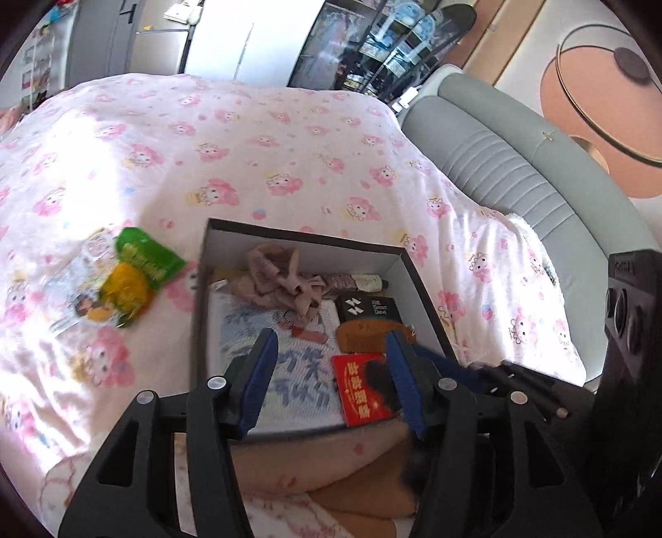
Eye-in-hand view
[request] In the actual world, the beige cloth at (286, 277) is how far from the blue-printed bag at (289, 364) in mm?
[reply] 101 mm
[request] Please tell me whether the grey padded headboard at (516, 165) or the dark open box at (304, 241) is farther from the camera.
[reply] the grey padded headboard
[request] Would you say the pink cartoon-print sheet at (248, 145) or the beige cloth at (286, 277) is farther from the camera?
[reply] the pink cartoon-print sheet
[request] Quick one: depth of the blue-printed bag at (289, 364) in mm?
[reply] 273 mm
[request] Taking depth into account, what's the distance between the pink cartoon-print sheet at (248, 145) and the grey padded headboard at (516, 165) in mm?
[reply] 916 mm
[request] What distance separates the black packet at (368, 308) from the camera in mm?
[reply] 372 mm
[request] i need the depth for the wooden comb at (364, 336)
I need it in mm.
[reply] 328 mm
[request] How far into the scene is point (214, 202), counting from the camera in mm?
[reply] 418 mm
